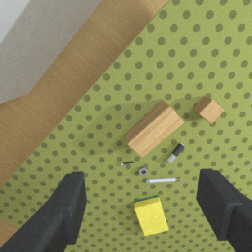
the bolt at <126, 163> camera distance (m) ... 0.393
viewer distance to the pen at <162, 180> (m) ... 0.412
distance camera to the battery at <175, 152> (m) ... 0.380
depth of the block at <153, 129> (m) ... 0.315
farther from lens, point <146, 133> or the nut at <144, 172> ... nut at <144, 172>
